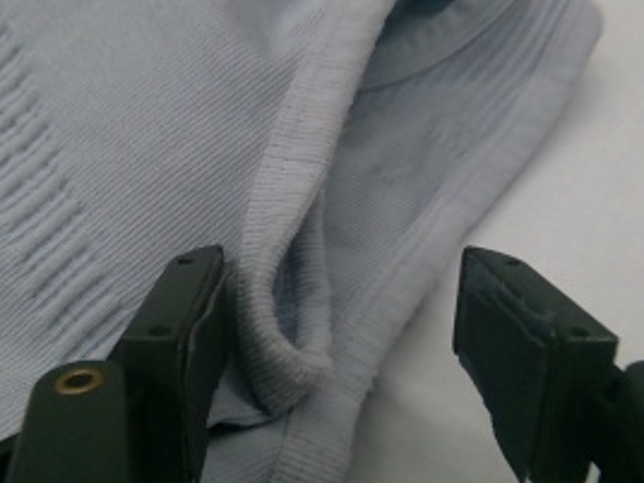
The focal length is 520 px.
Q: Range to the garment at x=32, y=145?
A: Somewhere near 138 millimetres.
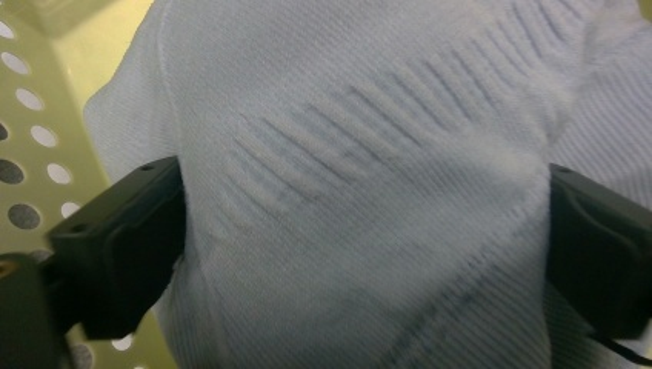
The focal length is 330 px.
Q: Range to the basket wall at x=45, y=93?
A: Somewhere near 132 millimetres.
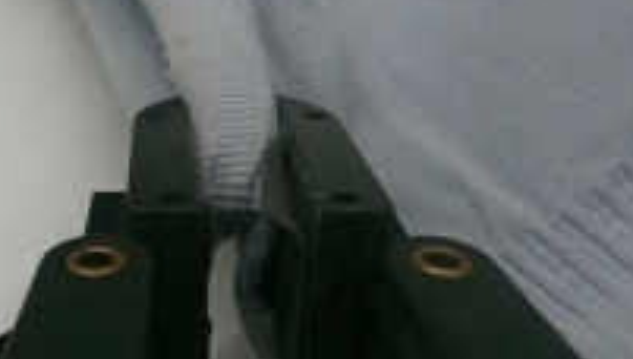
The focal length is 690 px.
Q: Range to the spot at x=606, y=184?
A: Somewhere near 141 millimetres.
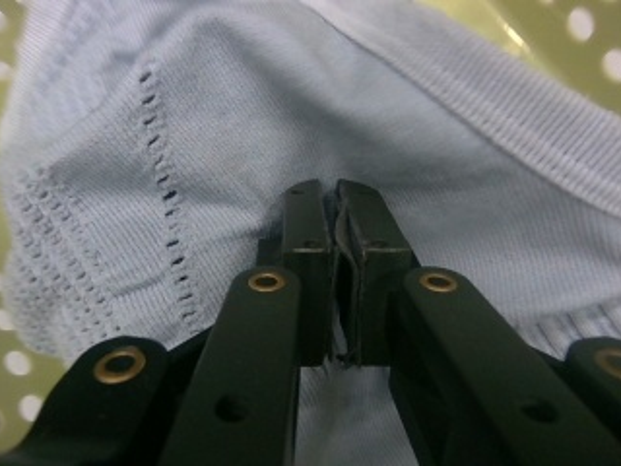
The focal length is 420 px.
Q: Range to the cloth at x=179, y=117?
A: Somewhere near 111 millimetres.
